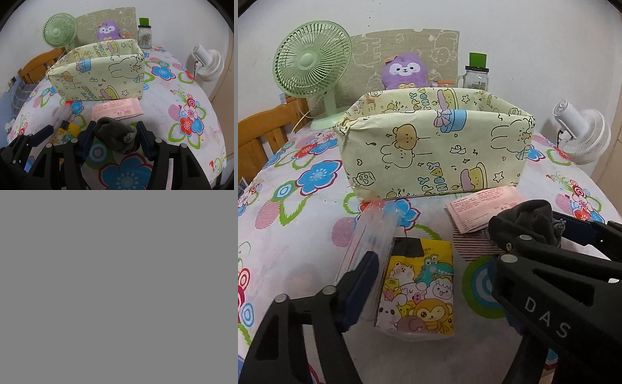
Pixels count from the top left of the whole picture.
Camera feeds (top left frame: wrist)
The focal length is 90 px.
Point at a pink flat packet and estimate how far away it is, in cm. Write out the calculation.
Position in the image: (117, 108)
Opposite edges: (91, 114), (140, 106)
Apparent size = sqrt((140 - 91)^2 + (114 - 106)^2) = 50 px
Physical size: about 9.4 cm
Depth = focal length * physical size / apparent size = 90 * 9.4 / 50 = 16.9 cm
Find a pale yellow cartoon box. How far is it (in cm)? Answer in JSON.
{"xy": [100, 78], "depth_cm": 14.9}
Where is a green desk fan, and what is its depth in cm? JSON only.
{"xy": [60, 32], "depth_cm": 29.0}
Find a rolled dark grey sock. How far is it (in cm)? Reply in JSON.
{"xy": [115, 135], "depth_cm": 8.7}
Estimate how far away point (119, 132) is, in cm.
8.9
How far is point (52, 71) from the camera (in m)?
0.136
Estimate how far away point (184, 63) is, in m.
0.561
